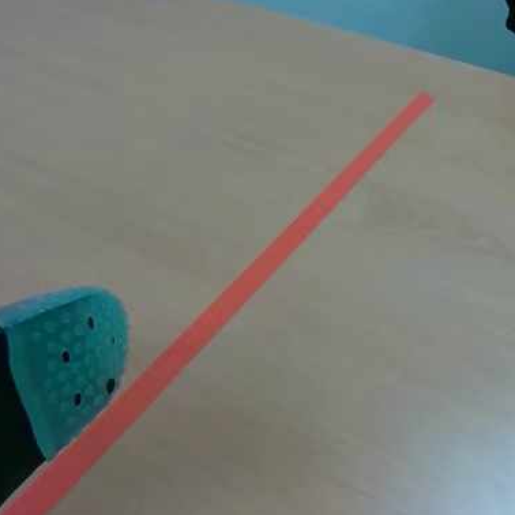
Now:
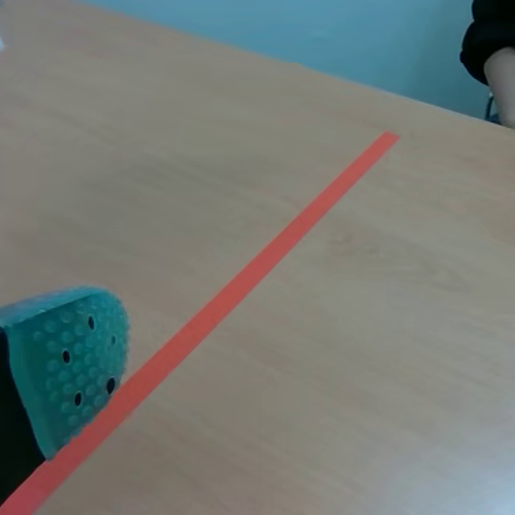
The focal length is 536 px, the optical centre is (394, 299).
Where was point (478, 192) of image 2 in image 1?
out of view
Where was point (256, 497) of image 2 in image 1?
[300, 467]
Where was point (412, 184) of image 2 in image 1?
[449, 147]
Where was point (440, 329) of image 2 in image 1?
[483, 296]
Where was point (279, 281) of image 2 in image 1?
[316, 248]
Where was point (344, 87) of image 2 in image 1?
[376, 49]
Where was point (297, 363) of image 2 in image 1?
[337, 331]
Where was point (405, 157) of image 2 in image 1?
[441, 119]
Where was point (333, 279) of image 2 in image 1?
[370, 246]
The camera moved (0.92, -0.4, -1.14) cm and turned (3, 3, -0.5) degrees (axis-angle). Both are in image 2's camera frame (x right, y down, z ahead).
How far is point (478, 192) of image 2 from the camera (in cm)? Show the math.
In image 1: out of view, so can't triangulate
Depth ~ 53.1 cm
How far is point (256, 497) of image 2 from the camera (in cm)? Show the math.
In image 1: (300, 467)
Lens distortion: small
Without the rotation = (300, 467) rotated by (-3, -3, 0.5) degrees = (267, 499)
Parallax in x = 267 - 256 = 11 px
Pixels from centre = 267 - 394 = -127 px
Depth = (focal length * move right - pixels from centre * move ahead) / parallax = (536 * 0.92 - (-127) * (-1.14)) / 11 = (493.12 - 144.78) / 11 = 348.34 / 11 = 31.7 cm
